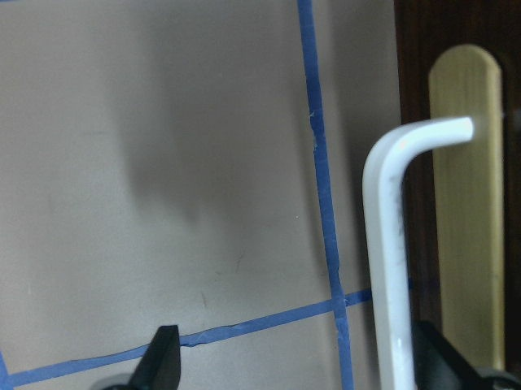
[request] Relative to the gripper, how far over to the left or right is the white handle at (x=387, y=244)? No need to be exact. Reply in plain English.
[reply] 4 cm right, more or less.
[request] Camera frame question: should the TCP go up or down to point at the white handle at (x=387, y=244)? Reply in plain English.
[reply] Up, as the camera sees it.
